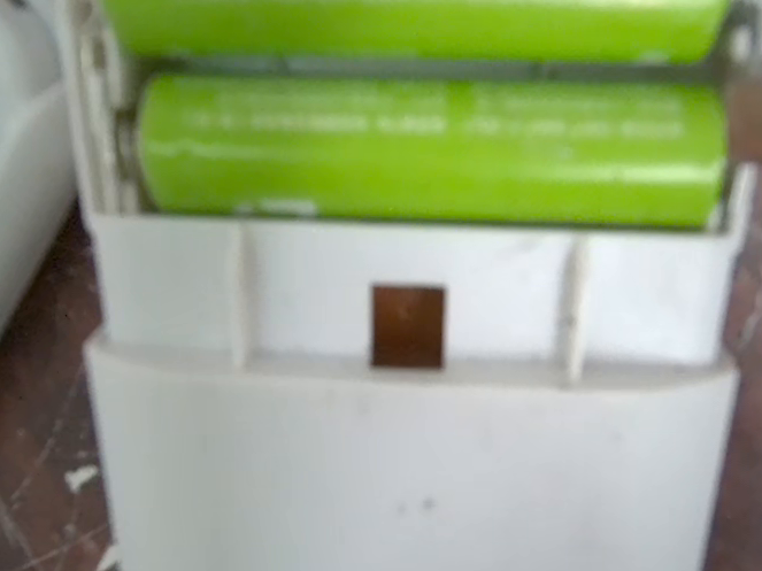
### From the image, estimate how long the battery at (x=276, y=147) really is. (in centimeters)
~4.6 cm

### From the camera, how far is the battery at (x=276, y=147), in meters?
~0.060 m

